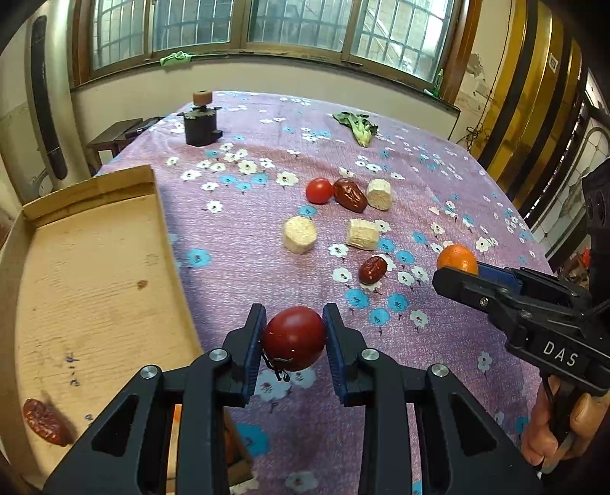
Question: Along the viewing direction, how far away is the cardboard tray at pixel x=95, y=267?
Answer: The z-distance from the camera to the cardboard tray at pixel x=95, y=267 is 16.3 centimetres.

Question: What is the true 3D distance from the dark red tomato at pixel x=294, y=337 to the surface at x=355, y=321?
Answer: The direct distance between the dark red tomato at pixel x=294, y=337 and the surface at x=355, y=321 works out to 10.1 centimetres.

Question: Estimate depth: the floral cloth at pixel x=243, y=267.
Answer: The floral cloth at pixel x=243, y=267 is at a depth of 20.4 centimetres.

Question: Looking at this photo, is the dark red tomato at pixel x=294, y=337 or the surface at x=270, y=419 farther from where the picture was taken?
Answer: From the camera's viewpoint, the farther of the dark red tomato at pixel x=294, y=337 and the surface at x=270, y=419 is the surface at x=270, y=419.

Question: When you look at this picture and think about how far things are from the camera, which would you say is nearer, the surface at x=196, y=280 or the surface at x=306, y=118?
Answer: Between the surface at x=196, y=280 and the surface at x=306, y=118, the one that comes first in depth is the surface at x=196, y=280.

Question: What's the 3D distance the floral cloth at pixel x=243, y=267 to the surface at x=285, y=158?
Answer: In the real scene, the floral cloth at pixel x=243, y=267 and the surface at x=285, y=158 are separated by 19.6 centimetres, point to point.

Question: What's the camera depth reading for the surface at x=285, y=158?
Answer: From where the picture was taken, the surface at x=285, y=158 is about 32.6 centimetres away.

